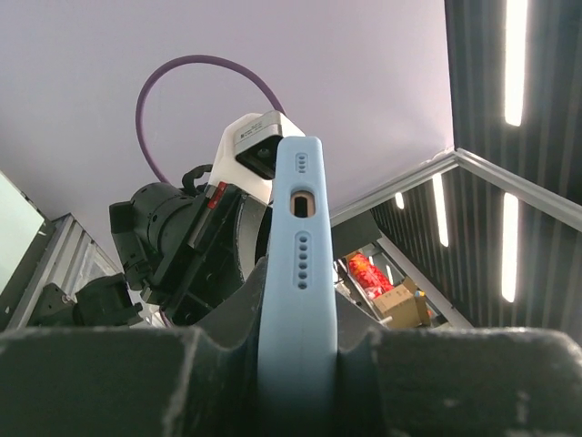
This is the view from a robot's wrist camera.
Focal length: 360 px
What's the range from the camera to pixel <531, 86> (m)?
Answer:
2.234 meters
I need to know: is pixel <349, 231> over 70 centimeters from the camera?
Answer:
Yes
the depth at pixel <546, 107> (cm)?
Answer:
219.7 centimeters
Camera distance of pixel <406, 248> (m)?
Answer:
5.381 meters
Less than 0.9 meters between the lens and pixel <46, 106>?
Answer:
Yes
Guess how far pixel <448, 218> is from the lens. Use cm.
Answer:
394.7 centimeters
